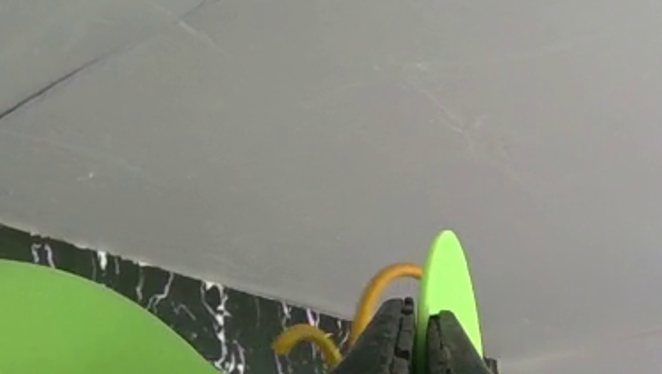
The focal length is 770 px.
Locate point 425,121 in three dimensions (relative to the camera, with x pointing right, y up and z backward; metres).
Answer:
(0.055, 0.037, -0.437)

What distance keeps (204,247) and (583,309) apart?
447 millimetres

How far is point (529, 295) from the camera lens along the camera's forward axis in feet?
2.49

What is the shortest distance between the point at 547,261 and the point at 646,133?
23.3 cm

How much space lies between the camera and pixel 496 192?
0.53 m

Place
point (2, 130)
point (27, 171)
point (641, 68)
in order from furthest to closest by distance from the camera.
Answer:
point (27, 171) → point (2, 130) → point (641, 68)

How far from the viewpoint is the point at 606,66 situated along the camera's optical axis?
39.2cm

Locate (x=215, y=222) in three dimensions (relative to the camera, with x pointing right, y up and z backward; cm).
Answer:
(-7.8, -2.5, -54.6)

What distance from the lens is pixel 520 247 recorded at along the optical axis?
63.1 cm

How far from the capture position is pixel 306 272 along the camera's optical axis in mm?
647

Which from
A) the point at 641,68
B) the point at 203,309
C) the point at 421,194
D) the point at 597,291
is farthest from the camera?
the point at 597,291

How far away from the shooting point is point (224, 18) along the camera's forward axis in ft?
1.15

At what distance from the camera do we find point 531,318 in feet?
2.78

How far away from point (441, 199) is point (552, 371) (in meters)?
0.57

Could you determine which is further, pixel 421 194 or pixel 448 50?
pixel 421 194

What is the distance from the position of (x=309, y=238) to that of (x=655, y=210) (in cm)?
26.8

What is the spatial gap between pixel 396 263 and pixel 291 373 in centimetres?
14.9

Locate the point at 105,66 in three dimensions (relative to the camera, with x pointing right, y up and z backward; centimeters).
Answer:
(-10.4, 5.6, -37.9)

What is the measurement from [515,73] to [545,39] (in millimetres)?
30

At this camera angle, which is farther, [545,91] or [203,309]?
[203,309]

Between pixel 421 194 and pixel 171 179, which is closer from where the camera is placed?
pixel 171 179

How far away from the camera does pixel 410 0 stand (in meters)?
0.34

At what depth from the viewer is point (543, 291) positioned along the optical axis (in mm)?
754
